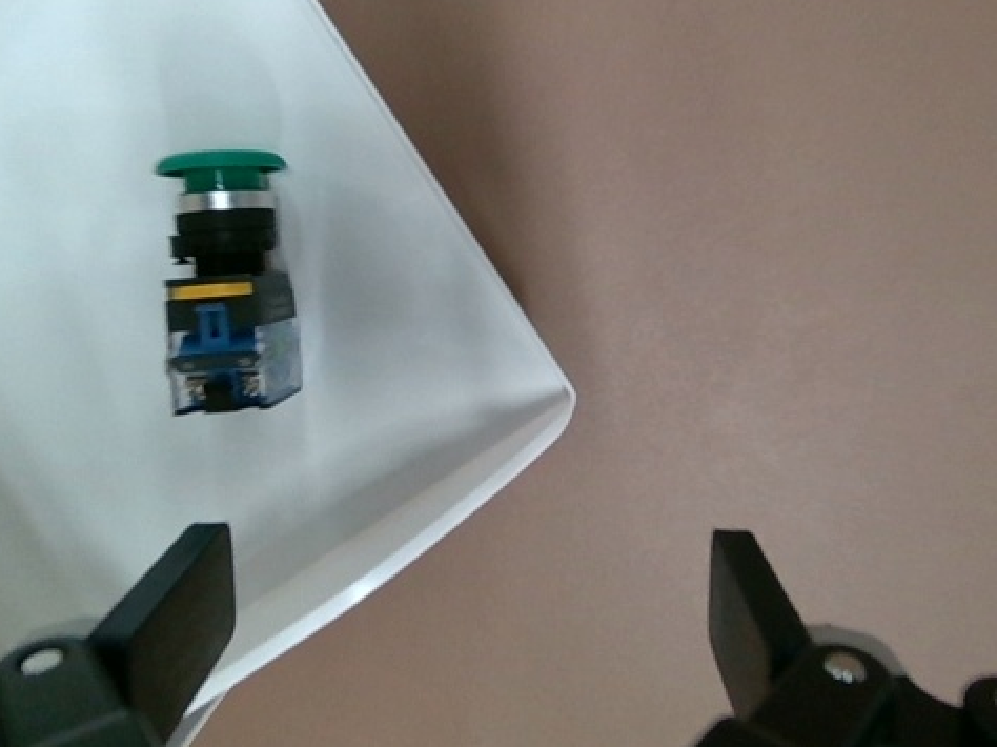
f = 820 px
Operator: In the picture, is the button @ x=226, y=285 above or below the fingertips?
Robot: above
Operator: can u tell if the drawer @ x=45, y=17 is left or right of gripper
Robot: left
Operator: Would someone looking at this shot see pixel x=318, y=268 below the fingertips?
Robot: no
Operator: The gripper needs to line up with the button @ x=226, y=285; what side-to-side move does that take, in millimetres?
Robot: 77 to the left
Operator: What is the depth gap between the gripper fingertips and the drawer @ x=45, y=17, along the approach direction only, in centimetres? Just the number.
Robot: 12.3
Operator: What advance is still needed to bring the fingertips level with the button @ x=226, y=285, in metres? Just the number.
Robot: 0.075
